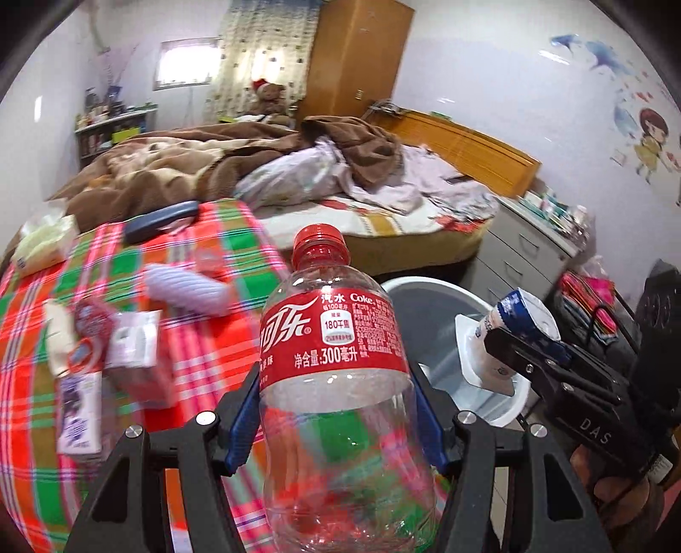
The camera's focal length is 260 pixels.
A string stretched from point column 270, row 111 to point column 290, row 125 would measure 25.8 centimetres.
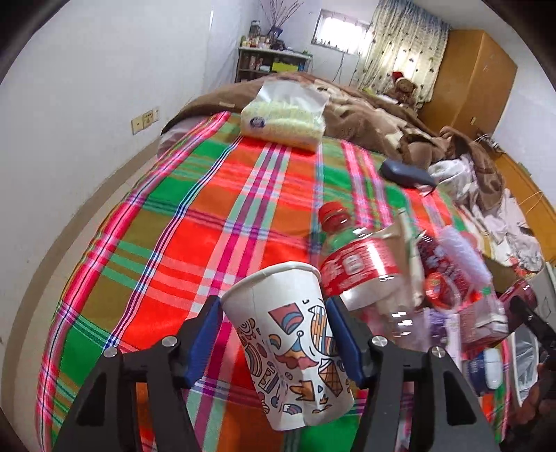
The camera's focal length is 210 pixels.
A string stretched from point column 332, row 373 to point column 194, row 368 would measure 5.8 centimetres.
